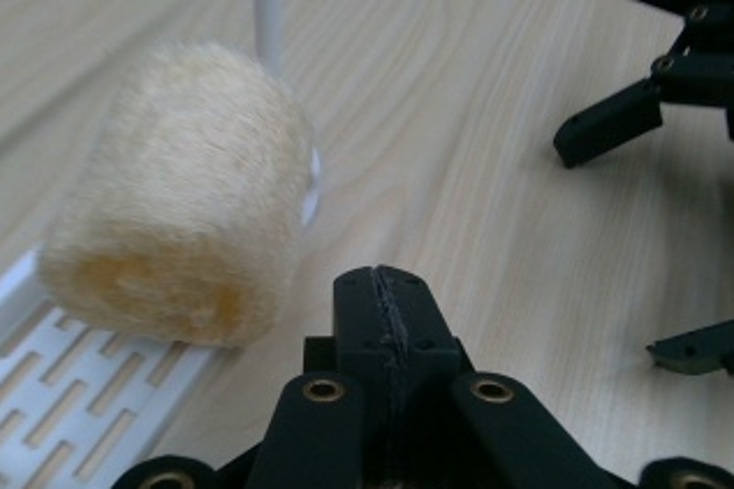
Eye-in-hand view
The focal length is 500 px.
Turn this picture through a half turn: is the pale loofah sponge then on the right or left of it?
Right

Does the right side of the frame lie nearer to the white slotted tray seen at (x=28, y=406) than the left side does?
No

